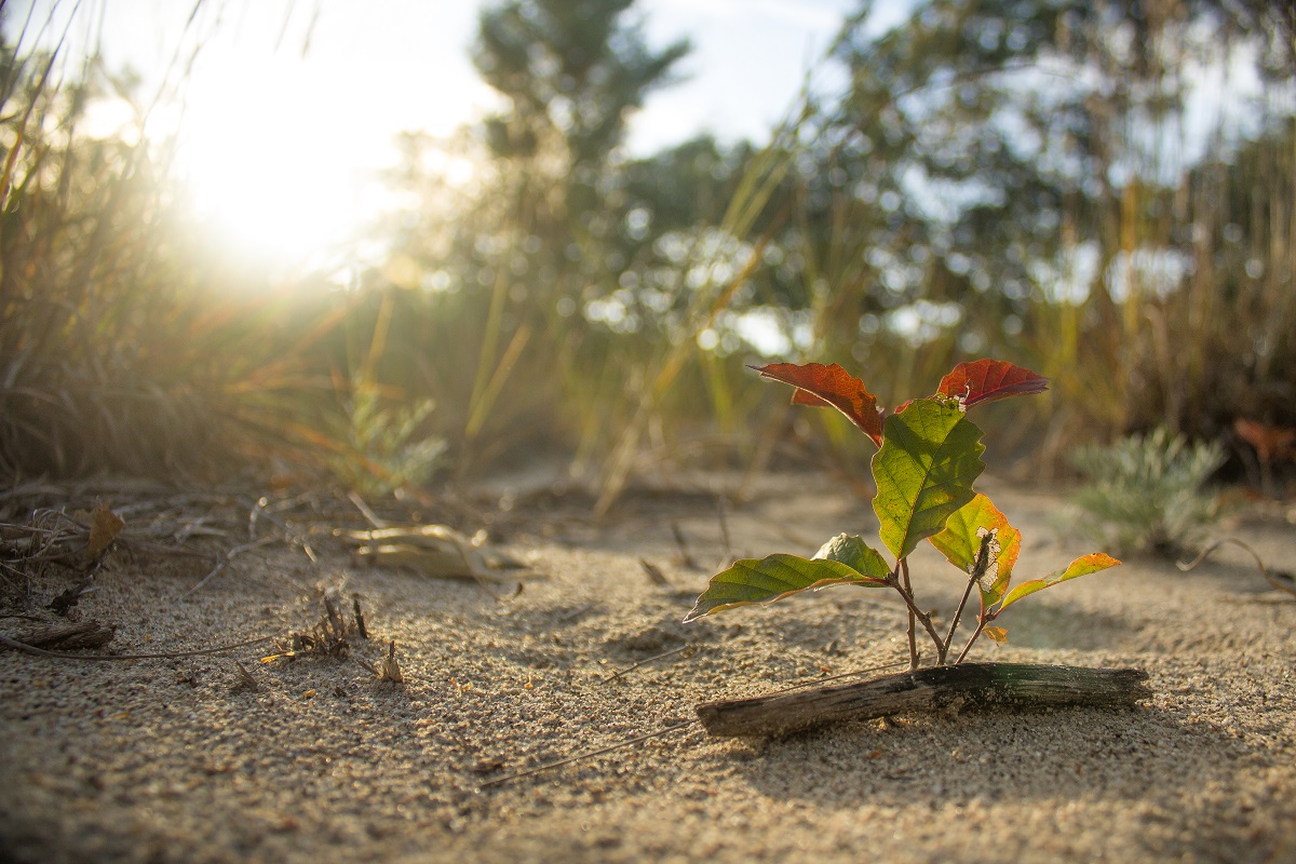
When you look at this picture and think about how far things are from the camera, which would you say is nearer, the dried plant debris at column 433, row 553 or the small plant at column 909, row 504? The small plant.
Is the breadth of the small plant at column 909, row 504 smaller than 30 centimeters? Answer yes or no. Yes.
I'd like the real length of the piece of driftwood at column 927, row 694, please. 14.2 centimeters.
What's the overall length of the green leaf at column 775, row 580? 6.2 centimeters.
depth from camera for the green leaf at column 775, row 580 29.2 centimeters.
